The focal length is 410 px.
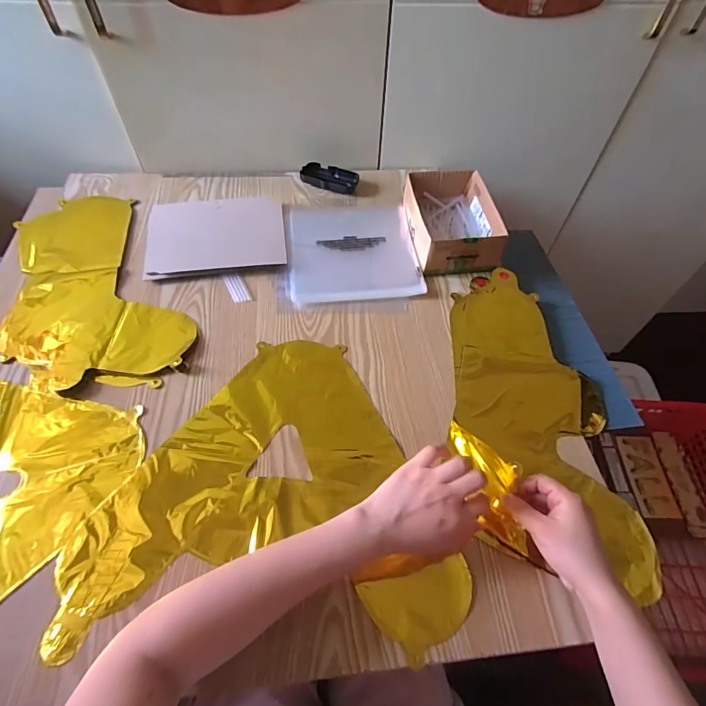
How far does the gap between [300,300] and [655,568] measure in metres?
0.537

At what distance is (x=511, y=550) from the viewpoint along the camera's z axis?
0.431 m

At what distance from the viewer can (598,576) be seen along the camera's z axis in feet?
1.166

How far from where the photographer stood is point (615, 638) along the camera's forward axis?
13.53 inches

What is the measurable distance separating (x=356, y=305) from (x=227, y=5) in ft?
1.639

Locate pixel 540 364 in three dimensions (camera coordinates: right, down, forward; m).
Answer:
(0.258, 0.016, 0.564)

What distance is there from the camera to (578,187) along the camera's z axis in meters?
0.921

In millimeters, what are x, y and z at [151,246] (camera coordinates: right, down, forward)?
(-335, -178, 681)

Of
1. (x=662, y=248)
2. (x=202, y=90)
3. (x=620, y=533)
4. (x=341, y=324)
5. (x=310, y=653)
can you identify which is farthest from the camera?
(x=662, y=248)

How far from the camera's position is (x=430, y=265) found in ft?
2.096

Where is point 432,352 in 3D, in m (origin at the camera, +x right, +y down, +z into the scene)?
(0.111, 0.000, 0.573)

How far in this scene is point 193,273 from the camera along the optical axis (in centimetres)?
64.9

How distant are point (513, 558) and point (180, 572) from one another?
34.1cm

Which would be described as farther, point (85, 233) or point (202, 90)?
point (202, 90)

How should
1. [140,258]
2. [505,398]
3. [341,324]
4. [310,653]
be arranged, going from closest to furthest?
[310,653] < [505,398] < [341,324] < [140,258]

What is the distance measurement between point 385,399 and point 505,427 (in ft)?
0.503

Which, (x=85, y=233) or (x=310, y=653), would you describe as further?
(x=85, y=233)

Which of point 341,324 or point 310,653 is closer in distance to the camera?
point 310,653

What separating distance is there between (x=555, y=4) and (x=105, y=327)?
856 millimetres

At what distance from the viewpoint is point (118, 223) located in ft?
2.318

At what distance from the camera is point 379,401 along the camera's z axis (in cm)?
52.8

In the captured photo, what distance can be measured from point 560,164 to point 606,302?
881 mm

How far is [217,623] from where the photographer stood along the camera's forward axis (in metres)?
0.321
